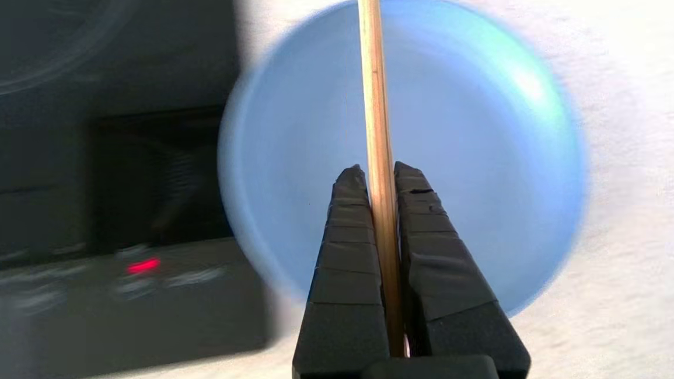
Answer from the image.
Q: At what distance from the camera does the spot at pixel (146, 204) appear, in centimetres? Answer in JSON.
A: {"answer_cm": 20.5}
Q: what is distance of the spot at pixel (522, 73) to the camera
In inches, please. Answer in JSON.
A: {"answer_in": 9.0}
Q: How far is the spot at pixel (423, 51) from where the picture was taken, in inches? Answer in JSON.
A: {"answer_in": 9.3}
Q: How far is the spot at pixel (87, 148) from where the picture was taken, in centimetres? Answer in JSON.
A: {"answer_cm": 20.9}
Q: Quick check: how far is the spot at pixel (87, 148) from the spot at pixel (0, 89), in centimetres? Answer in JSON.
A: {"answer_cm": 6.0}
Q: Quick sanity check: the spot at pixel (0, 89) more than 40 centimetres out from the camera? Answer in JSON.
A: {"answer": false}
